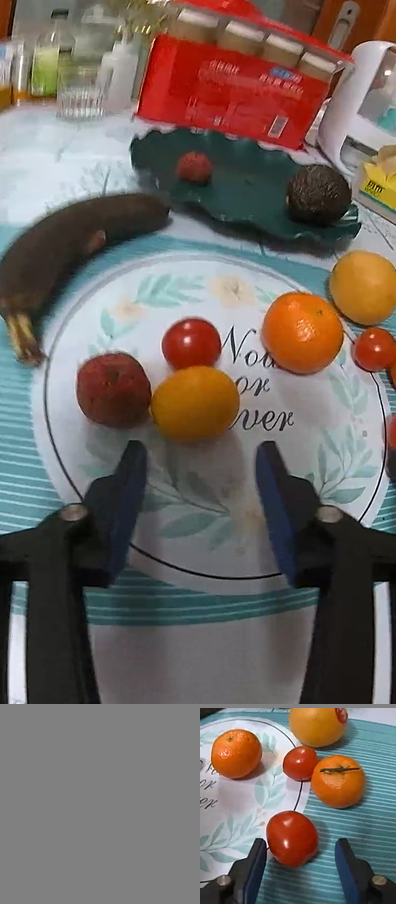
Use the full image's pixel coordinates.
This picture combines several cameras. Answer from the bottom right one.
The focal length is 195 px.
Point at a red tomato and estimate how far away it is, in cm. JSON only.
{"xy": [292, 838], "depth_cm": 11.2}
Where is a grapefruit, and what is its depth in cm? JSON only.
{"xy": [318, 720], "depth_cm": 15.3}
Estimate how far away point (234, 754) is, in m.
0.148
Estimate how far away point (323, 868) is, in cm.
12.4
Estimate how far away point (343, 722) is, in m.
0.160
